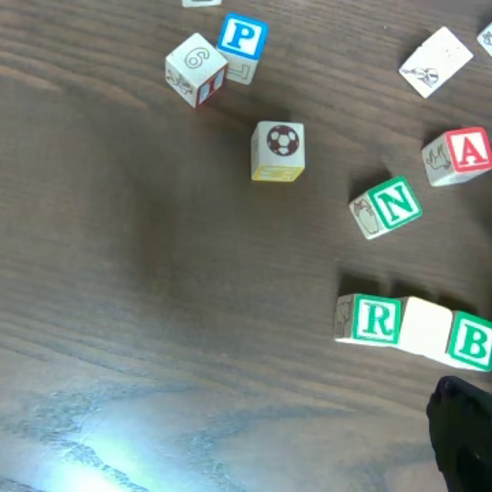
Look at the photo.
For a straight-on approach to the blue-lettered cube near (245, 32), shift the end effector 2.6 centimeters right and 7.1 centimeters up.
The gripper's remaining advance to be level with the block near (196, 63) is 24.1 centimeters.
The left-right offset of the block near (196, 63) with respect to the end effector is 0.7 centimeters left.
